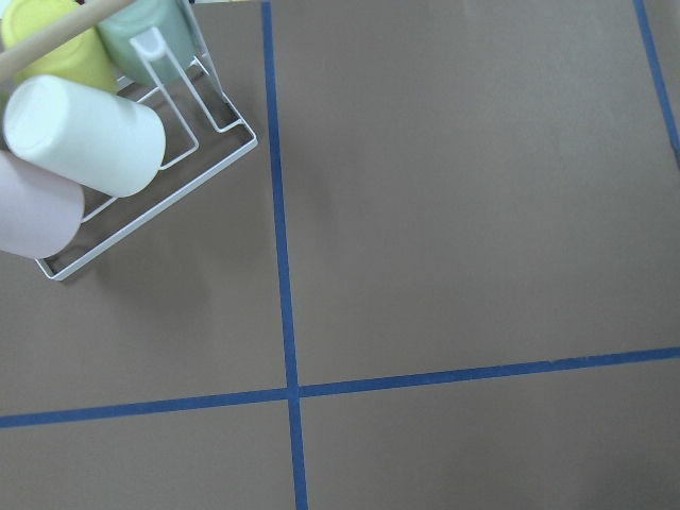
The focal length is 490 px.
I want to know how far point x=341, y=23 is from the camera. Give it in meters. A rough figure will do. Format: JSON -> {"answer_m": 0.43}
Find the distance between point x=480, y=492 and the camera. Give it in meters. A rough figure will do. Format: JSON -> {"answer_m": 0.38}
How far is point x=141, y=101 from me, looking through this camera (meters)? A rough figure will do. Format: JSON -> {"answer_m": 0.43}
